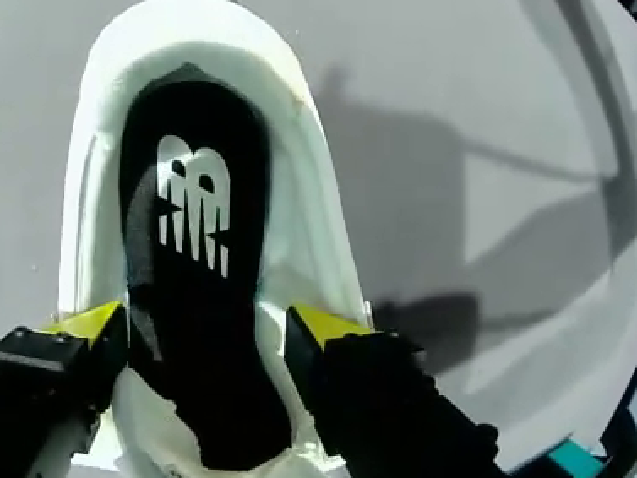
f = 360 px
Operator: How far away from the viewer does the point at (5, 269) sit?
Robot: Roughly 152 millimeters.
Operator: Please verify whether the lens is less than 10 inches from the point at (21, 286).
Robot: Yes.
